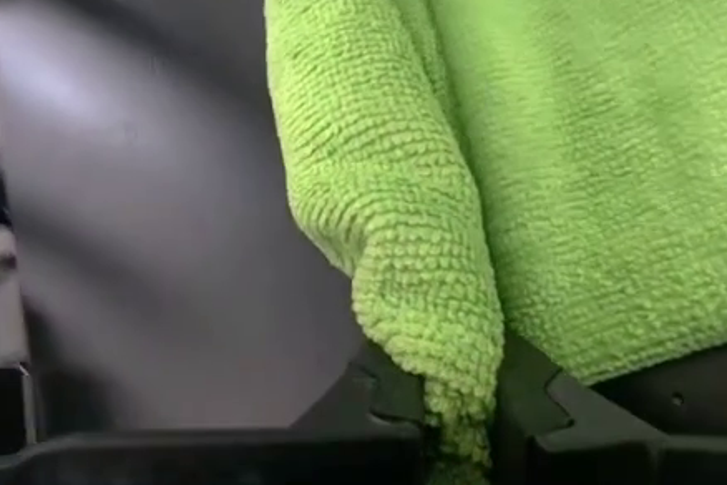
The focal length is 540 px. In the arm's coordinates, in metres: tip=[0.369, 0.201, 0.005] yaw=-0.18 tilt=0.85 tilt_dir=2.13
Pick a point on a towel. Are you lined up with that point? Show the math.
Towel: at (457, 359)
Where the gripper would land, going straight down: (447, 316)
Gap right in the picture ~ 0.019 m
Gap up in the picture ~ -0.009 m
Picture right, in the arm's axes = (cos(yaw), sin(yaw)) = (cos(-0.18), sin(-0.18)) = (0.984, -0.179)
Picture up, in the arm's axes = (-sin(yaw), cos(yaw)) = (0.179, 0.984)
Move = gap right * picture right + gap up * picture up = 0.019 * (0.984, -0.179) + (-0.009) * (0.179, 0.984) = (0.017, -0.012) m
New position = tip + move = (0.369, 0.201) + (0.017, -0.012) = (0.386, 0.189) m
Length of the move = sqrt(0.017**2 + (-0.012)**2) = 0.021 m
Lined up (within 0.02 m)? 0.021 >= 0.02, so no
